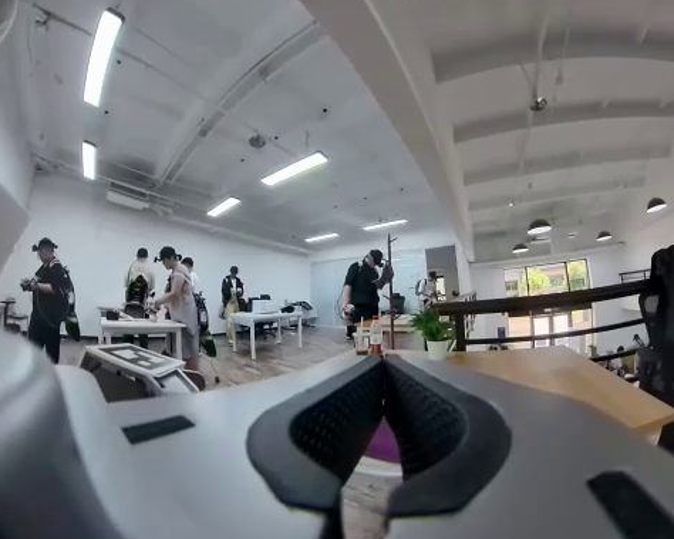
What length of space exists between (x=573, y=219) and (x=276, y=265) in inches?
380.93

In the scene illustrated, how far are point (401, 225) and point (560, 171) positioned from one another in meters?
4.410

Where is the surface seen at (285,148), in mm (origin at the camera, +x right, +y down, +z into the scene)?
(-967, -2057, 3437)

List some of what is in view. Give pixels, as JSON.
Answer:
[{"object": "eggplant", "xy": [381, 444]}]

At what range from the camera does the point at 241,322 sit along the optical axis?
11.992 ft

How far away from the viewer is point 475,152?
3.078 meters

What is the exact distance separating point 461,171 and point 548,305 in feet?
13.148

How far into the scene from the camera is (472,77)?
1.714 metres

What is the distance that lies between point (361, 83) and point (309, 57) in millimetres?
710

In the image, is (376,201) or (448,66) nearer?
(448,66)

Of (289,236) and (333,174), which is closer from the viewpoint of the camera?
(333,174)

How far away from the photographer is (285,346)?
445.0 centimetres

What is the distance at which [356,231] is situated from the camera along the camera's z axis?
21.912 feet

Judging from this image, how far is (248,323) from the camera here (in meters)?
3.532

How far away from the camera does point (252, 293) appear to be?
20.362 ft

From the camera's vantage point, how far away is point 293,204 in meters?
5.813

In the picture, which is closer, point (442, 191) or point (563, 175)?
point (442, 191)

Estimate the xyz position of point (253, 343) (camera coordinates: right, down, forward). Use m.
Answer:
(-1.400, 1.225, 3.536)
